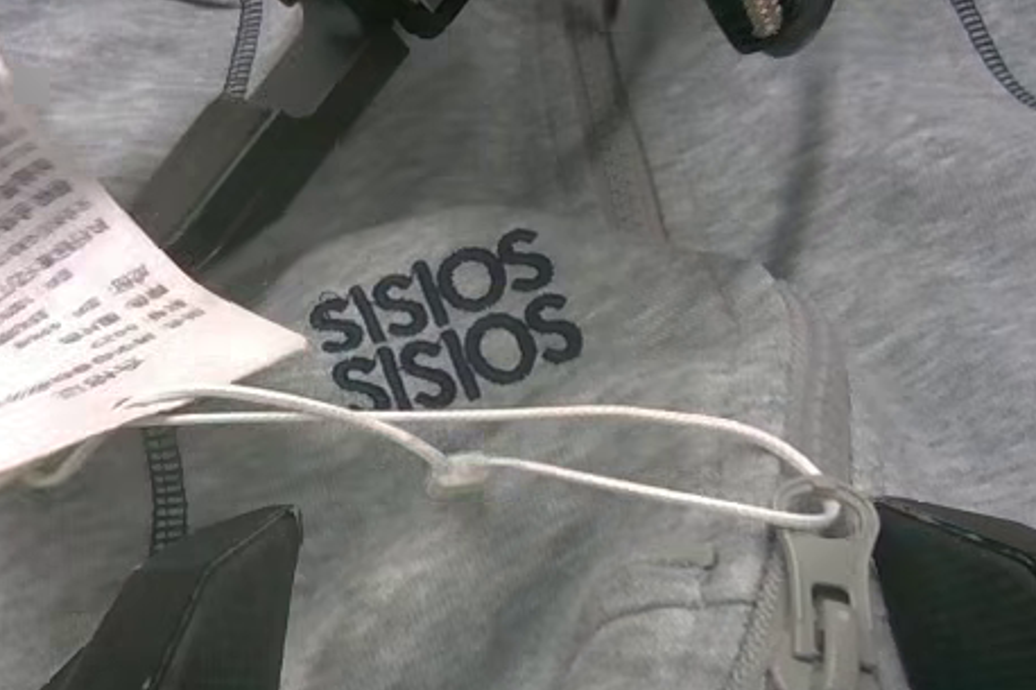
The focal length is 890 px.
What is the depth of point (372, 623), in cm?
12.0
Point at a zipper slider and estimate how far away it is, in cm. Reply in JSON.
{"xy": [824, 670], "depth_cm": 8.7}
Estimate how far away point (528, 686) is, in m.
0.107
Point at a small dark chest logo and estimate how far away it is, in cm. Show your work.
Pixel: (446, 331)
Opposite edges: (333, 373), (558, 288)
Size in pixels = √((558 − 333)² + (373 − 288)²) = 241 px
True size ≈ 3.8 cm
Distance from the camera = focal length × true size ÷ size in pixels = 890 × 3.8 ÷ 241 = 14.0 cm
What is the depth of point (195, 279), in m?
0.148
